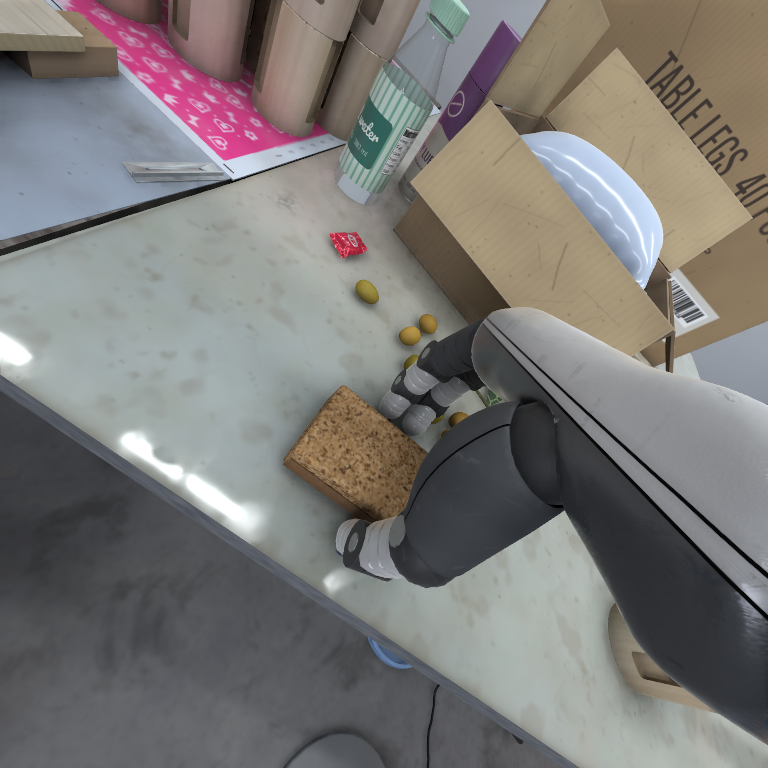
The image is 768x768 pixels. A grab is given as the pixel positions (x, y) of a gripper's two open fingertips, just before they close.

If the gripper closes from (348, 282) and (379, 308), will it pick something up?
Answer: Yes

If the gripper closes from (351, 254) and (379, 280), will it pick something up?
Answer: No

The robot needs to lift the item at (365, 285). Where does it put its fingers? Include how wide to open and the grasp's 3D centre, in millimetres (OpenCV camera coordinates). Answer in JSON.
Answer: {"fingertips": [[350, 280], [376, 311]], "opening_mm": 39, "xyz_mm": [-20, -85, 317]}

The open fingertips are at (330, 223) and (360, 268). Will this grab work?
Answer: Yes

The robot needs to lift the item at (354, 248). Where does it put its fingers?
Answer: [[333, 224], [360, 270]]

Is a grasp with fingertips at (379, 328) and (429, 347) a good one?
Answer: Yes

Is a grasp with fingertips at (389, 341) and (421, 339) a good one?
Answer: Yes

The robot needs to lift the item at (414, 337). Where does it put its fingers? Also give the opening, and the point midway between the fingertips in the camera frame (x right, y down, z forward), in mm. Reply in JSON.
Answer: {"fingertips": [[379, 319], [430, 358]], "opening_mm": 65, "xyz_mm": [21, -44, 323]}

